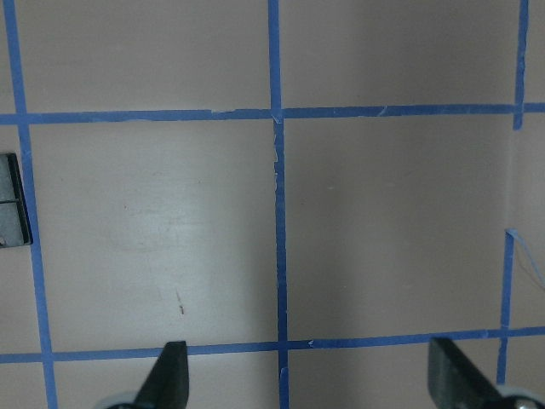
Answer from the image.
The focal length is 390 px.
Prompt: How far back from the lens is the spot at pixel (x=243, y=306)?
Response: 40.9 centimeters

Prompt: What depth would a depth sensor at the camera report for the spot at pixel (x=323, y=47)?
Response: 37.7 centimeters

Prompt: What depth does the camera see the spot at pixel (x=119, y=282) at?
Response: 39.8 centimeters

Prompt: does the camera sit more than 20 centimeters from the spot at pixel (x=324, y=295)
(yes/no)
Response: yes

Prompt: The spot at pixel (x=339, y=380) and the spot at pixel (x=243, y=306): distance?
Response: 13.4 centimeters

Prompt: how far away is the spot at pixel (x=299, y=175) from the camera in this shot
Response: 39.3 centimeters

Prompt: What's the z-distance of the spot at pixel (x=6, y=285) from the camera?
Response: 39.1 centimeters

